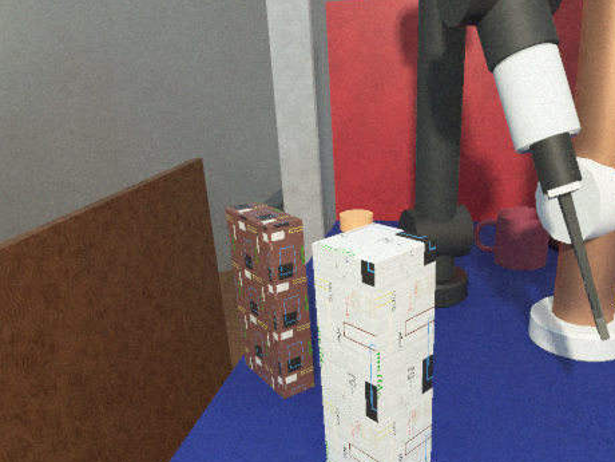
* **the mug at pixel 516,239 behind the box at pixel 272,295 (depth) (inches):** 12.6
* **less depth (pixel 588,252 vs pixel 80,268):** pixel 588,252
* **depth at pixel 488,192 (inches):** 45.9
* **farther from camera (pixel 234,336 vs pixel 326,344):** pixel 234,336
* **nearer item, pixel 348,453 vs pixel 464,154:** pixel 348,453
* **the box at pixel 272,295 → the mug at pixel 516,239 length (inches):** 19.3
